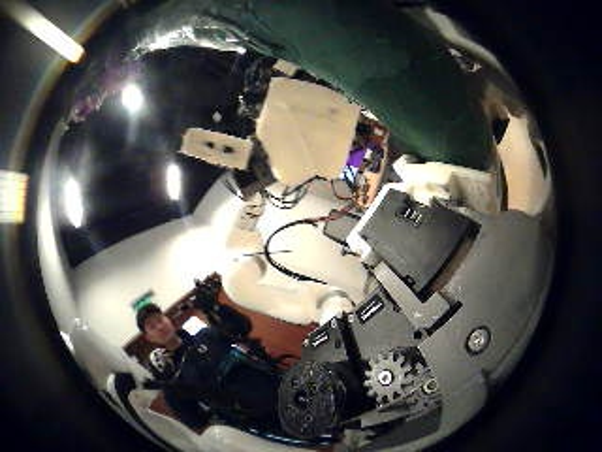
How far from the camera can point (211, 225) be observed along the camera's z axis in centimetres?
229.0

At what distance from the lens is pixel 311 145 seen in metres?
0.133

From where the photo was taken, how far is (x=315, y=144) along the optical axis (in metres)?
0.133

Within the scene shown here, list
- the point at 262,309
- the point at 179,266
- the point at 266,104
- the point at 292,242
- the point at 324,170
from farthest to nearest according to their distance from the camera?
the point at 292,242 → the point at 179,266 → the point at 262,309 → the point at 324,170 → the point at 266,104

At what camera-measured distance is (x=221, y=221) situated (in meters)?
2.338

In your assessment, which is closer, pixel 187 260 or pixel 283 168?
pixel 283 168

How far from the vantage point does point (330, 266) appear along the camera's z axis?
7.353 feet

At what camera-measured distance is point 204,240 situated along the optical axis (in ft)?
6.751

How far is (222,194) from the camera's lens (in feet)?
8.594

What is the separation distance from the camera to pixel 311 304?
1.246 ft

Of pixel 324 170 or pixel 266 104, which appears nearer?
pixel 266 104

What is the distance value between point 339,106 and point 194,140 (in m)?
0.140

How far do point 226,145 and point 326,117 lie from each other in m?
0.099

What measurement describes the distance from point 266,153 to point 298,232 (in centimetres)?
235.9

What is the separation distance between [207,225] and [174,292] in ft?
4.339

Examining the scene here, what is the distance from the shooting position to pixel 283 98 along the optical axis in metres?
0.106

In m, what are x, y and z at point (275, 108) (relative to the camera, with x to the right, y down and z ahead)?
(-0.020, -0.107, 0.109)

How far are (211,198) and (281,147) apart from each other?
3.014 meters

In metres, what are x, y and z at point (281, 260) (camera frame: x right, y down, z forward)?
(-0.256, 0.605, 2.217)

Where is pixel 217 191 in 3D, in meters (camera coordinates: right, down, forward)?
(-1.648, -0.652, 2.660)

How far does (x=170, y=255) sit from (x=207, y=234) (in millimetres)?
714

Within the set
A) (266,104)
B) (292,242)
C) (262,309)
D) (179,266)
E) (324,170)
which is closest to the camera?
(266,104)
